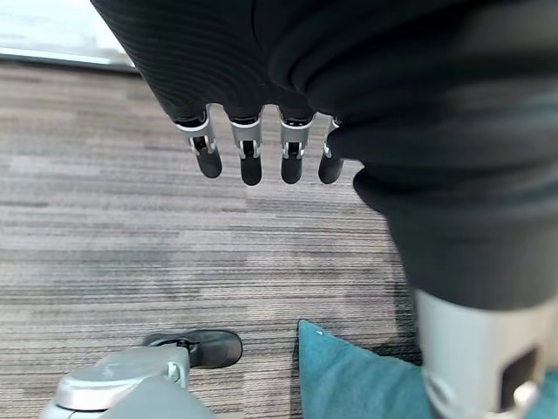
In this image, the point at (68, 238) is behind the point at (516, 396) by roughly 16.4 in.
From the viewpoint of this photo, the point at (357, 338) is 20.1 in away.
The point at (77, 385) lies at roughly 8.5 in from the camera.
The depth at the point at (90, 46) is 20.4 in.
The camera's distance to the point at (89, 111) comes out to 20.9 in.
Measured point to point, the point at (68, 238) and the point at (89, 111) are 9.8 in apart.
